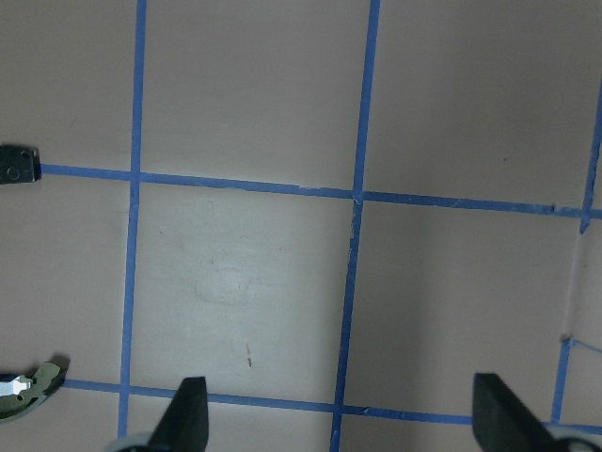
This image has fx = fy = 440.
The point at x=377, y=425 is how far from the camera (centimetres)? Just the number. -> 48.6
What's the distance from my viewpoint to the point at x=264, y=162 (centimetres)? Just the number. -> 46.1
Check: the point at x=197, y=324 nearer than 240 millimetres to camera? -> no
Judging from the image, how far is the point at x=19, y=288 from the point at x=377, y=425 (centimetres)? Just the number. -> 42.6
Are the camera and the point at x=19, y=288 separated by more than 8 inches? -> yes
